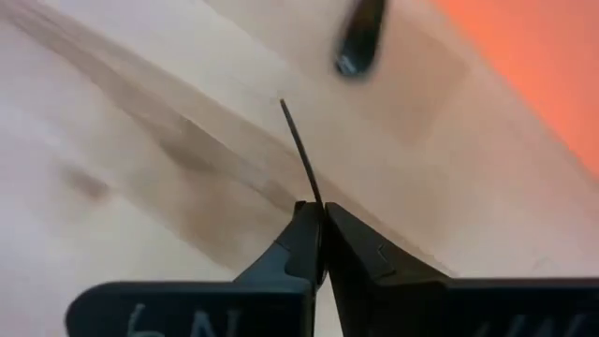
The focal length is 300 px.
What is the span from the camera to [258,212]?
0.429ft

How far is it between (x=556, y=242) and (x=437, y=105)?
0.078 m

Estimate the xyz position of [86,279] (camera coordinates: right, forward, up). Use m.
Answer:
(-0.094, 0.134, -0.051)

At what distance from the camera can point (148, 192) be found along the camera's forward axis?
132 mm

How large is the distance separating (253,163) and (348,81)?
5.3cm

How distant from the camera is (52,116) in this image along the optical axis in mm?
132

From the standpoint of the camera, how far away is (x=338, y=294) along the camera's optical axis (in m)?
0.089

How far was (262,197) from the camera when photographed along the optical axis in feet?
0.428

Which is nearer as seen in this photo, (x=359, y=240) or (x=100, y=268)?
(x=359, y=240)

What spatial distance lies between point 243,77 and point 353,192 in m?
0.067

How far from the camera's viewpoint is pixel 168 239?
13.2 cm

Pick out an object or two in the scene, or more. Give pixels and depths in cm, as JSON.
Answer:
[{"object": "thin strip", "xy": [301, 153], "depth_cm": 12.9}]

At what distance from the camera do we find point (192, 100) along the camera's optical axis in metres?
0.130

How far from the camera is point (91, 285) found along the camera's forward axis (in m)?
0.134

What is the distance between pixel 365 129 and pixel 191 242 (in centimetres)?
9.0

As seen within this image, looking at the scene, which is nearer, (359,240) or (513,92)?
(359,240)

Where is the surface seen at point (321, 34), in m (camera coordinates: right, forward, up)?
(0.010, 0.127, 0.055)
